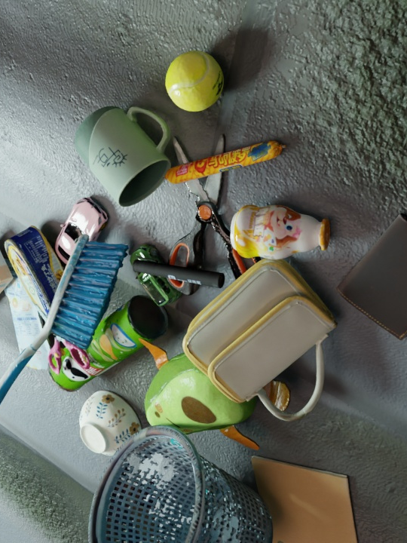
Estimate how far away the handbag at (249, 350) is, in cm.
83.2
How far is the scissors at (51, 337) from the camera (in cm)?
104.0
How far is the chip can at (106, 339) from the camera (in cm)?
105.3
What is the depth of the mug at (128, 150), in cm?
86.5
